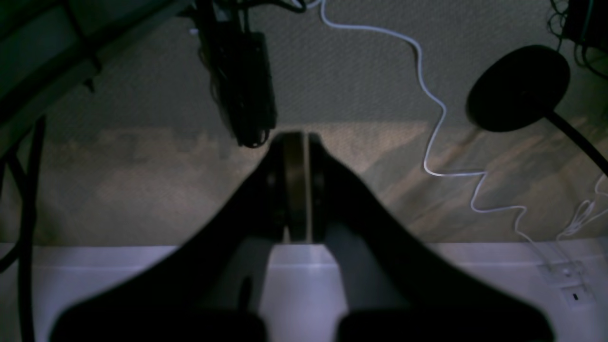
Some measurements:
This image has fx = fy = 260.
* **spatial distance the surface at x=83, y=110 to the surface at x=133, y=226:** 46.5 centimeters.
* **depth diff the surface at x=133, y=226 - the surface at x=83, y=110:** 30.3 centimeters.
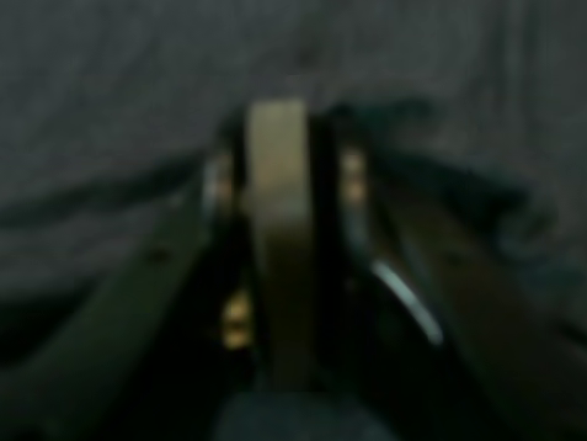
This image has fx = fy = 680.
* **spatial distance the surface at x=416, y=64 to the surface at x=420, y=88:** 0.8 centimeters.
